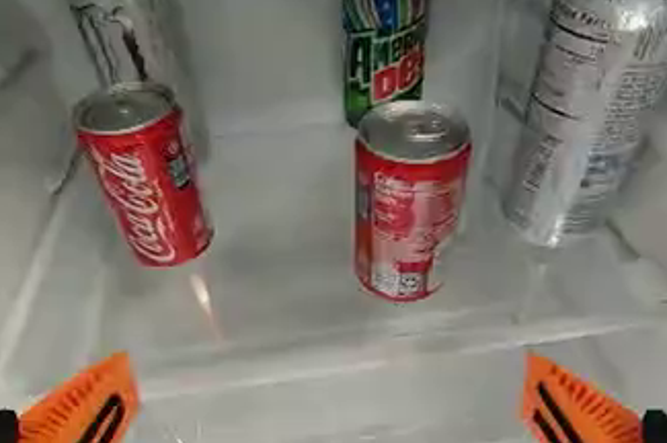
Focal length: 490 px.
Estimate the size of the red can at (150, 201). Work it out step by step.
Physical size ≈ 11.0 cm
Edges: (119, 85), (167, 265)
Size in the image = √((167 - 119)² + (265 - 85)²) = 186 px
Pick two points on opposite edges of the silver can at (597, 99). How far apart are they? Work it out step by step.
Physical size ≈ 6.0 cm
Edges: (533, 78), (648, 116)
Size in the image = √((648 - 533)² + (116 - 78)²) = 121 px
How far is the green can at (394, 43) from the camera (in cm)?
37.1
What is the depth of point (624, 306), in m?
0.30
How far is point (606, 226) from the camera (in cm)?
32.9
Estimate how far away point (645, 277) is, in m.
0.29
